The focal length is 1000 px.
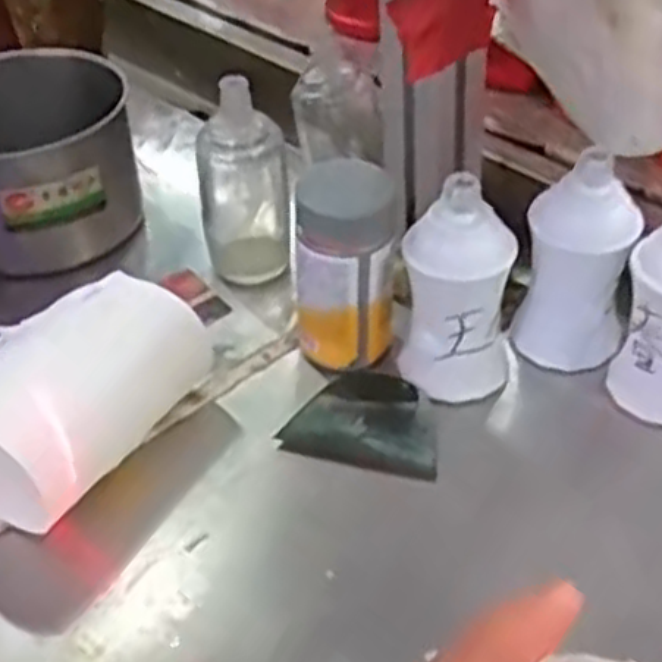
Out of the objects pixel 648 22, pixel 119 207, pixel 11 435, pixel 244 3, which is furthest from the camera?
pixel 244 3

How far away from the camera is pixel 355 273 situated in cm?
51.2

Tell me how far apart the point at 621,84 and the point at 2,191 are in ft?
1.157

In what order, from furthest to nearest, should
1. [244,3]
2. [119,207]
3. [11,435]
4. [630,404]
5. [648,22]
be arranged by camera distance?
[244,3] > [119,207] > [630,404] > [11,435] > [648,22]

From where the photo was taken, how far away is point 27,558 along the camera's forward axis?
0.484 m

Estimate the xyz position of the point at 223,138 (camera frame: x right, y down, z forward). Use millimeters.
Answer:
(-62, -112, 585)

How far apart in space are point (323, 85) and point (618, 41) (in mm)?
237

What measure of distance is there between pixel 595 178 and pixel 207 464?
244 millimetres

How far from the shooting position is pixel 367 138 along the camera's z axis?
62.5 centimetres

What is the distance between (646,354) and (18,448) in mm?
310

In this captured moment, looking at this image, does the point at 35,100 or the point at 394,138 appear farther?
the point at 35,100

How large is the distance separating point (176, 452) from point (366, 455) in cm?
10.0

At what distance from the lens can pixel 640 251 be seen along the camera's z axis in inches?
19.43

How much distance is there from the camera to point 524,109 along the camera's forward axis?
0.689 m

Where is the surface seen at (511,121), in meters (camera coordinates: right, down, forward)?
(0.124, -0.143, 0.694)

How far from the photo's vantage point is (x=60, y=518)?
0.475 m

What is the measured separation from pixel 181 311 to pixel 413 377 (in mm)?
127

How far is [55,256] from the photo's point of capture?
63.8 cm

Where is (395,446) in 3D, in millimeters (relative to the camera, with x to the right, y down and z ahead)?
(33, 59, 507)

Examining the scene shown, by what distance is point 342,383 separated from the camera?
54.6 cm

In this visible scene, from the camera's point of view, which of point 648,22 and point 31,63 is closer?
point 648,22

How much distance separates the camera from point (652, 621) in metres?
0.537

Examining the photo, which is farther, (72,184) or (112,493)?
(72,184)
